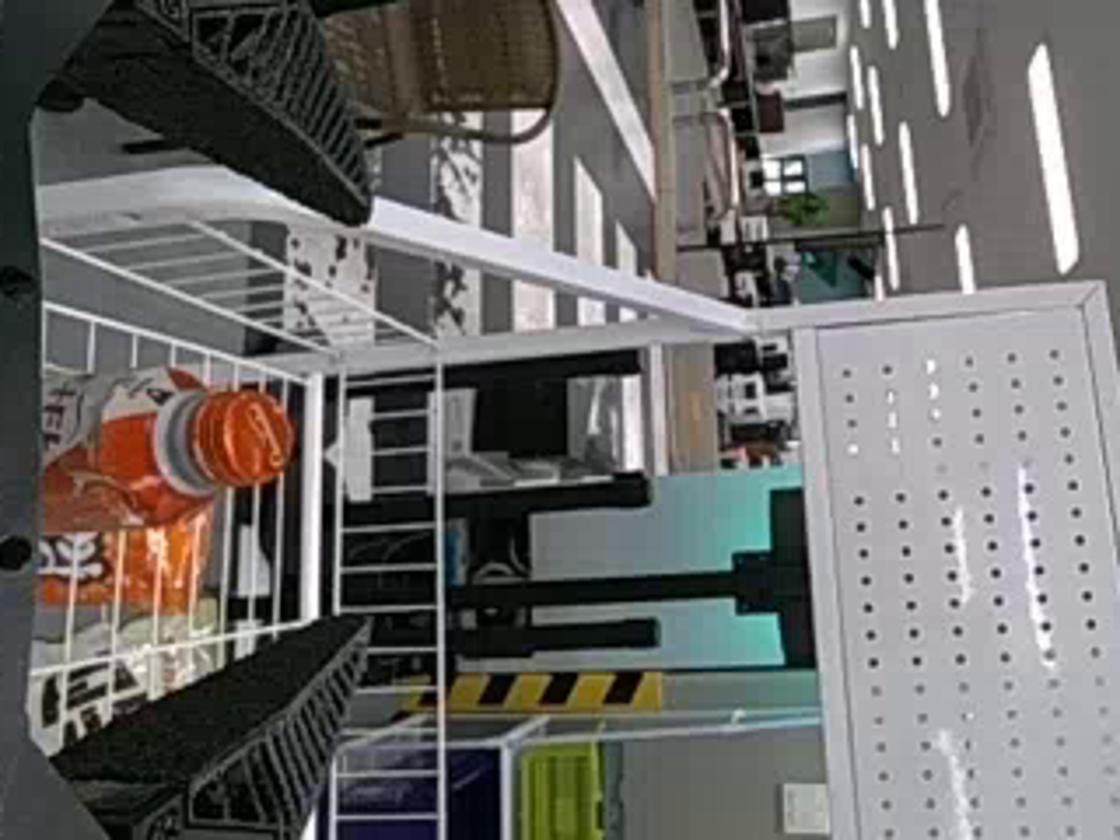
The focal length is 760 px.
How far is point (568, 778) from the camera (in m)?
1.741
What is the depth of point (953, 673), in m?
0.438
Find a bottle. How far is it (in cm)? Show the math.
Position in the image: (152, 442)
Edge pixels: (161, 369), (170, 522)
Apparent size = √((170 - 161)² + (522 - 369)²) = 153 px
True size ≈ 6.1 cm
Distance = focal length × true size / apparent size = 760 × 6.1 / 153 = 30.3 cm
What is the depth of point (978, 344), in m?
0.464
